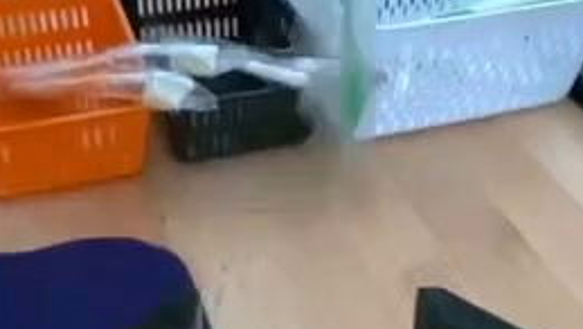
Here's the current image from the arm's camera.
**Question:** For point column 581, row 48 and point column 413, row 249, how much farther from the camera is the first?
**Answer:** 85 millimetres

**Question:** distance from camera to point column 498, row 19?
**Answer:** 432 millimetres

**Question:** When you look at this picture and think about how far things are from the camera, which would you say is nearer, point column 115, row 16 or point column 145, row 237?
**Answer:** Point column 145, row 237

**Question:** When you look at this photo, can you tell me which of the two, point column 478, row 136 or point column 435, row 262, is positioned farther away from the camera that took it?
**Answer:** Point column 478, row 136

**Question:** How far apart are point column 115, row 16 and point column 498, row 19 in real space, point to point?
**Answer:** 234 millimetres

